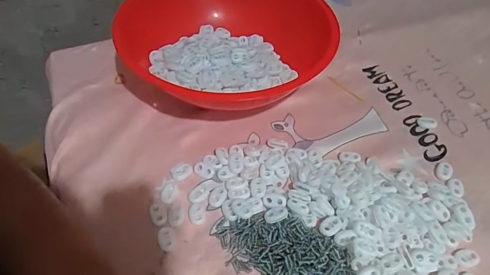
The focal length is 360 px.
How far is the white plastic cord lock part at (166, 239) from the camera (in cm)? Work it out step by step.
Edges: (167, 226), (167, 251)
Actual size ≈ 2.3 cm
Size in pixels = 251 - 226 = 25 px
Depth = focal length · actual size / size in pixels = 360 · 2.3 / 25 = 33.1 cm
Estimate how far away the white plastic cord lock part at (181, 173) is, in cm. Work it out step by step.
Edges: (172, 178), (191, 165)
Actual size ≈ 2.3 cm
Size in pixels = √((191 - 172)² + (178 - 165)²) = 23 px
Depth = focal length · actual size / size in pixels = 360 · 2.3 / 23 = 36.0 cm
